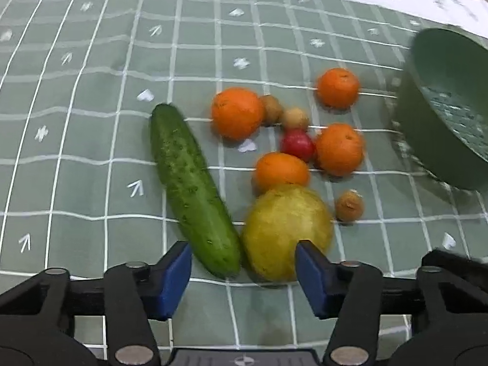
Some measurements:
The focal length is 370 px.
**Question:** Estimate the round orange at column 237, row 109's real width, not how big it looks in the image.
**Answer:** 1.8 inches

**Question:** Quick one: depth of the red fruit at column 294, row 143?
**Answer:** 12.5 inches

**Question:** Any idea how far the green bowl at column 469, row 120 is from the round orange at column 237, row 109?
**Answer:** 12.3 inches

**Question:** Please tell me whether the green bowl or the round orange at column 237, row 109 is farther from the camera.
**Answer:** the green bowl

